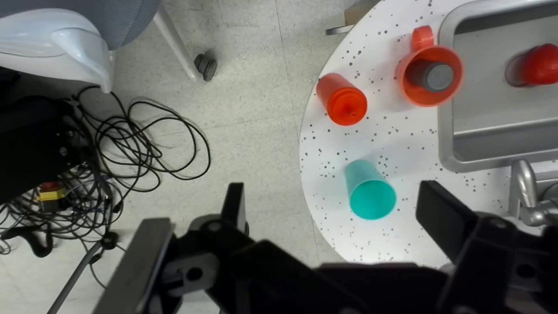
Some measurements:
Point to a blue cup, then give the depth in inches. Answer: [372, 198], 12.1 inches
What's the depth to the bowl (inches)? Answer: Can't see any bowl
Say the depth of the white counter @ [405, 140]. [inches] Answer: 14.6 inches
